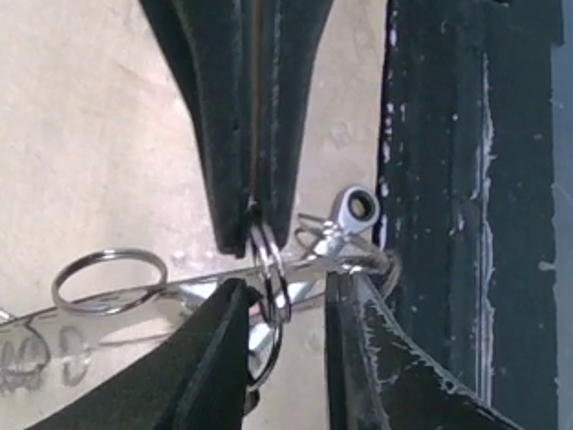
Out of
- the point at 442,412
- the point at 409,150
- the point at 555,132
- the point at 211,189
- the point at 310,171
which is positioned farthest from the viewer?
the point at 555,132

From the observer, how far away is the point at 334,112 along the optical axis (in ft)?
1.327

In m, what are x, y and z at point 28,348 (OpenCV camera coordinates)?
(-0.100, 0.051, 0.319)

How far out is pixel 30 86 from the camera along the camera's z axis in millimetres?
342

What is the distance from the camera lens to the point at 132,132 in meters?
0.357

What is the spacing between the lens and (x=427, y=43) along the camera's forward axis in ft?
1.438

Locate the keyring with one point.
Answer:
(270, 277)

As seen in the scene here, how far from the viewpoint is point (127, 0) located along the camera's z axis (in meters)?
0.370

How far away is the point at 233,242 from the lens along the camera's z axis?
0.141 meters

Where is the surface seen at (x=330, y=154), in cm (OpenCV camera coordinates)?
(2.3, -3.1, 39.8)

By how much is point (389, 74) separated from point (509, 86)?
0.266 feet

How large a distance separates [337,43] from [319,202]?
3.57 inches

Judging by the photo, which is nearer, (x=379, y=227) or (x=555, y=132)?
(x=379, y=227)

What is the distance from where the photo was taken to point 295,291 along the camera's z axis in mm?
366

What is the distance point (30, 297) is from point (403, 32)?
9.53 inches

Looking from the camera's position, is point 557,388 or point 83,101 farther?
point 557,388

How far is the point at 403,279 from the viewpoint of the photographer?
395 millimetres

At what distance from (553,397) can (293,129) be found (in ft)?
1.093
